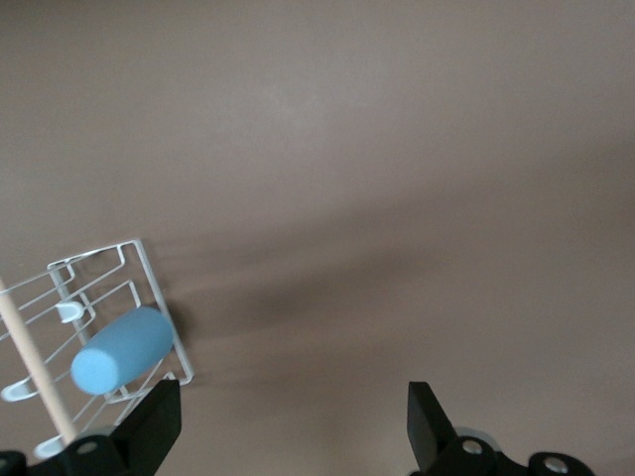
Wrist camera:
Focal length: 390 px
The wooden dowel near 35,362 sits 36 centimeters from the gripper's fingertips.
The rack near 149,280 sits 45 centimeters from the gripper's fingertips.
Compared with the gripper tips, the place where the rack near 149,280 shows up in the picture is higher.
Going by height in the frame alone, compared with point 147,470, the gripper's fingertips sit higher.
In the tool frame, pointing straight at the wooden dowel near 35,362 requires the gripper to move down.
